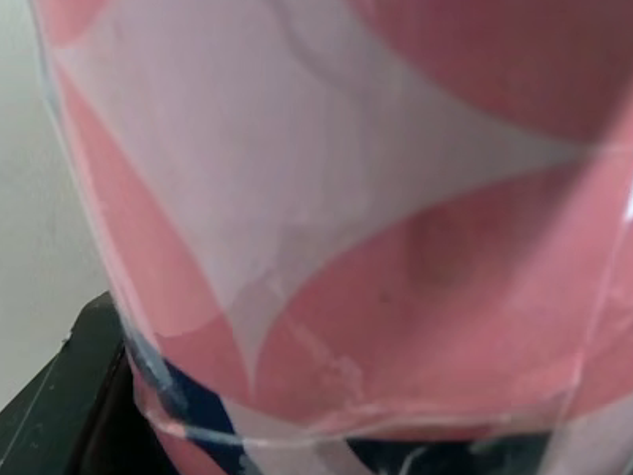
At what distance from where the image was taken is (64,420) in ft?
0.208

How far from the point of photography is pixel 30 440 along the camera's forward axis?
0.062m

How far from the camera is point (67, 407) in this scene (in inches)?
2.54

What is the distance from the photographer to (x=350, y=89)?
4.7 cm

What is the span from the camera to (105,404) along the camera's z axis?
0.064 meters

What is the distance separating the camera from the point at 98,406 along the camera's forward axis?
0.064 meters

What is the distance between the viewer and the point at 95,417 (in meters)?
0.063

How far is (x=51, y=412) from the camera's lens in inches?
2.53

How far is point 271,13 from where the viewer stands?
0.152 feet
